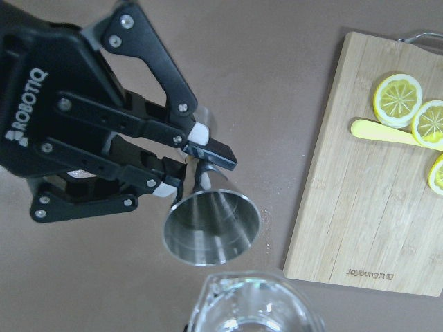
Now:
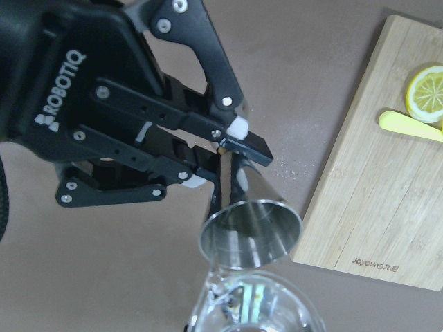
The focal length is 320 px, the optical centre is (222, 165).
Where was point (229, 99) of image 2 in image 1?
[185, 105]
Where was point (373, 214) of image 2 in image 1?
[360, 221]
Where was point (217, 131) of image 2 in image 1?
[178, 137]
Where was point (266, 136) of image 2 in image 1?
[247, 154]
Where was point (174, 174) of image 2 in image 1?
[142, 182]
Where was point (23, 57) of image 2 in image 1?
out of view
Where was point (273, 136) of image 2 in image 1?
[253, 153]
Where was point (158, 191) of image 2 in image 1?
[129, 201]
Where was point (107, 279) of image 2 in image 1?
[101, 313]
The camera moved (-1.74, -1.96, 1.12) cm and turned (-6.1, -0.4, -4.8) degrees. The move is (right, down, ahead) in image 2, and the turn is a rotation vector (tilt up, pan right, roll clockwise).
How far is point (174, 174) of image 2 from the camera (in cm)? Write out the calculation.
Match in image 1: (142, 182)
Lens distortion: small
With the camera's turn undone = (142, 182) rotated by (6.1, 0.4, 4.8) degrees = (145, 141)
Shift in y = 141 − 174 = -33 px
Pixels from centre = 141 − 165 = -24 px
Depth = (focal length × move down − pixels from centre × move ahead) ÷ shift = (320 × (-1.96) − (-24) × 1.12) ÷ (-33) = (-627.2 − (-26.88)) ÷ (-33) = -600.32 ÷ (-33) = 18.2 cm
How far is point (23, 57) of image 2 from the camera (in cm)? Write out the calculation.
Match in image 1: out of view, so can't triangulate
Depth ≈ 11.8 cm
